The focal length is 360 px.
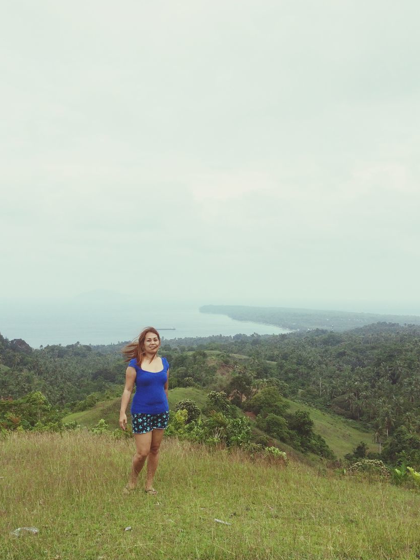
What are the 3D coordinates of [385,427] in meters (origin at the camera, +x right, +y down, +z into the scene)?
(24.79, 21.01, 48.54)

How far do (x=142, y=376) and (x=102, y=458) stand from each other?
2603 millimetres

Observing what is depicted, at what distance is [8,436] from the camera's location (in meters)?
7.90

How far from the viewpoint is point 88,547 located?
299 centimetres

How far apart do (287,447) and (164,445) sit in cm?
2941

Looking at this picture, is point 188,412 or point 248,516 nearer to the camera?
point 248,516

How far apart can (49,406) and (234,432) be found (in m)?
7.22

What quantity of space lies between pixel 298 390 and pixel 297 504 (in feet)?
233

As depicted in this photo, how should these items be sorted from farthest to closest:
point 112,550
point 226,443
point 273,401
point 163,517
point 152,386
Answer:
1. point 273,401
2. point 226,443
3. point 152,386
4. point 163,517
5. point 112,550

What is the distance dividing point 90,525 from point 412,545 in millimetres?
3141

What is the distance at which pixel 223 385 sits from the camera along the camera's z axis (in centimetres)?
5433

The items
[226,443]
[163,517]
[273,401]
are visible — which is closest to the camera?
[163,517]

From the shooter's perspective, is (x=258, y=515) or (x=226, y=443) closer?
(x=258, y=515)

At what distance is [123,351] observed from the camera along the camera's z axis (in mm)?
4399

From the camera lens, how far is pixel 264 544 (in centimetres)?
303

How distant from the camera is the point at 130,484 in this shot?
4.42m

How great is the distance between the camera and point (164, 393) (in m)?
4.43

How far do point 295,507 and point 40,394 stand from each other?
10781mm

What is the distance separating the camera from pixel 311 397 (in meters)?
67.6

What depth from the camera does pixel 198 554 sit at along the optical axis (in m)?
2.84

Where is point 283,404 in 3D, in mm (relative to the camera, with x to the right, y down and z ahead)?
(9156, 15808, 43493)

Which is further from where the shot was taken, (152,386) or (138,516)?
(152,386)

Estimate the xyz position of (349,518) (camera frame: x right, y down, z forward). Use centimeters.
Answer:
(161, 278, 393)
